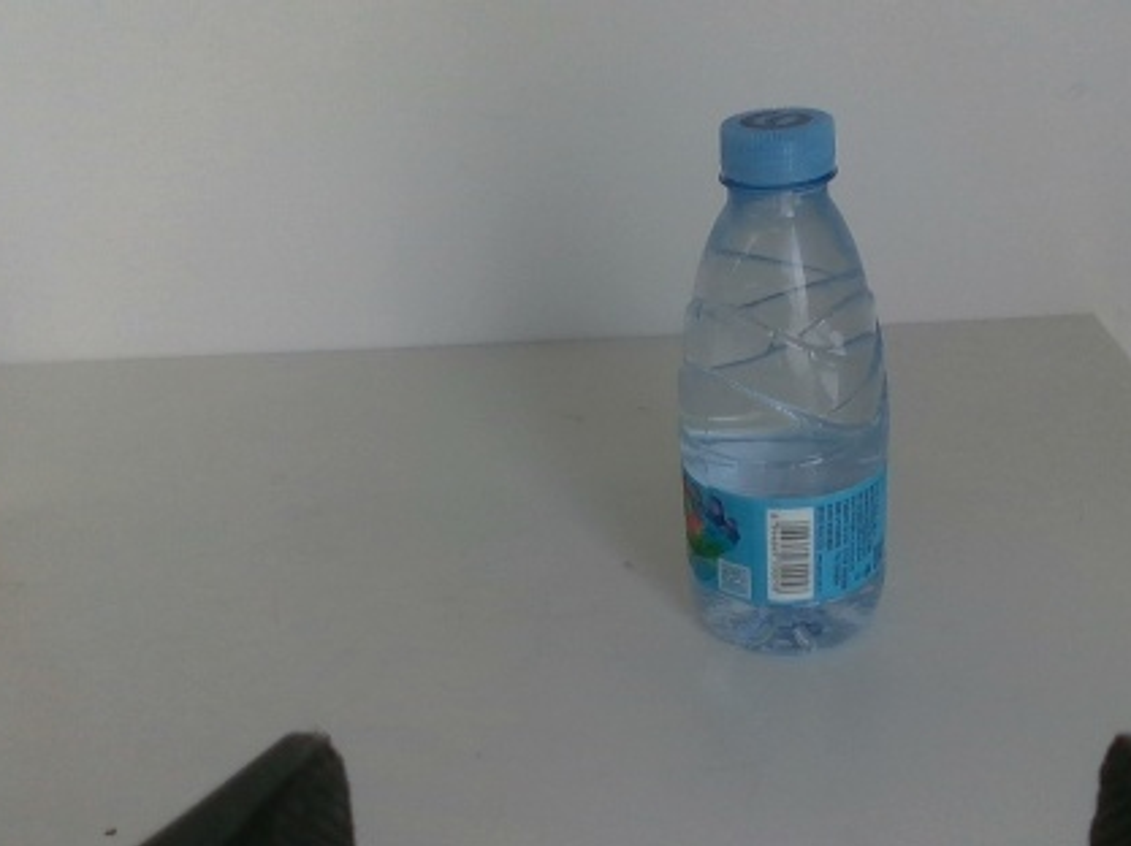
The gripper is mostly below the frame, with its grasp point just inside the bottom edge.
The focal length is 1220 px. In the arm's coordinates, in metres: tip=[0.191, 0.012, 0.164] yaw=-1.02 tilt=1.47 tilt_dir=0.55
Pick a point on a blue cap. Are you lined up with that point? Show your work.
Blue cap: at (779, 153)
Going straight down, the gripper lands: below the picture
Gap right in the picture ≈ 0.025 m
Gap up in the picture ≈ 0.234 m
Picture right, in the arm's axes = (cos(yaw), sin(yaw)) = (cos(-1.02), sin(-1.02)) = (0.523, -0.852)
Picture up, in the arm's axes = (-sin(yaw), cos(yaw)) = (0.852, 0.523)
Move = gap right · picture right + gap up · picture up = 0.025 · (0.523, -0.852) + 0.234 · (0.852, 0.523) = (0.212, 0.101) m
Target = tip + move = (0.191, 0.012) + (0.212, 0.101) = (0.403, 0.113) m
Distance to move = √(0.212² + 0.101²) = 0.235 m
Lined up (within 0.02 m)? 0.235 ≥ 0.02, so no
